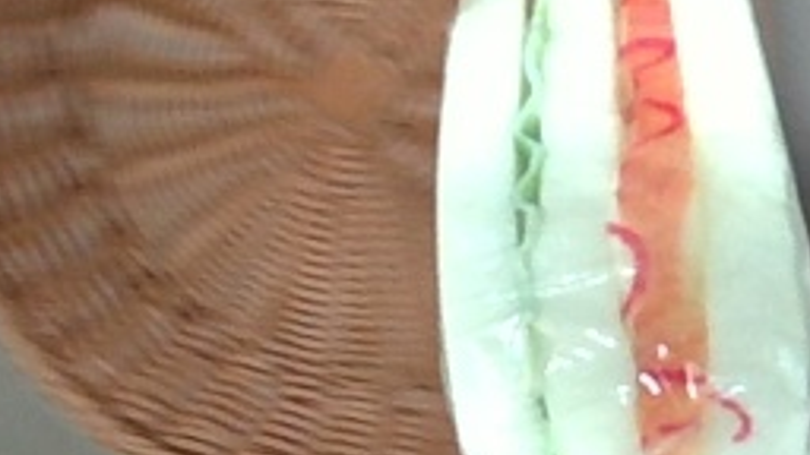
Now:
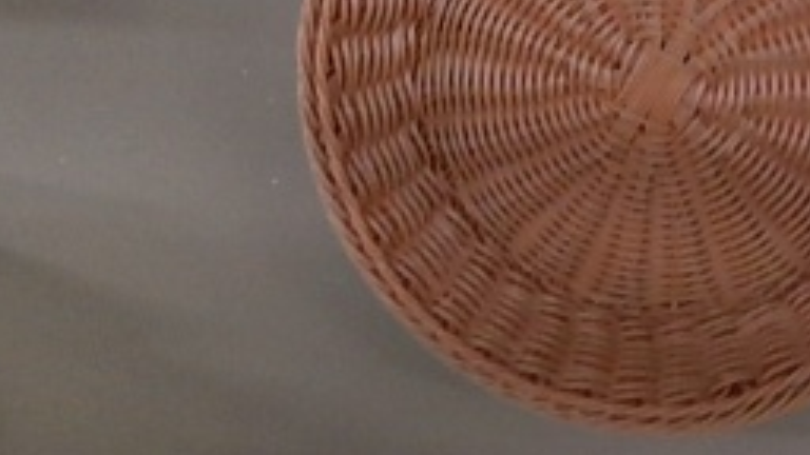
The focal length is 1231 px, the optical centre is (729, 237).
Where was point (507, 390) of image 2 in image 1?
[96, 436]
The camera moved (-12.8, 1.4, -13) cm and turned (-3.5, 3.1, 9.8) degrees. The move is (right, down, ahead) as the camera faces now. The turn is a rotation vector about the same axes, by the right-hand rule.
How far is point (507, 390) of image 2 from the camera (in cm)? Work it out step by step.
In image 1: (96, 436)
Lens distortion: small
Corrected for the turn = (96, 436) rotated by (3.5, -3.1, -9.8) degrees = (55, 477)
Shift in x = 55 - 507 = -452 px
Pixels from centre = 55 - 729 = -674 px
Depth = (focal length · move right - pixels from centre · move ahead) / shift = (1231 · (-12.8) - (-674) · (-13)) / (-452) = (-15756.8 - 8762) / (-452) = -24518.8 / (-452) = 54.2 cm
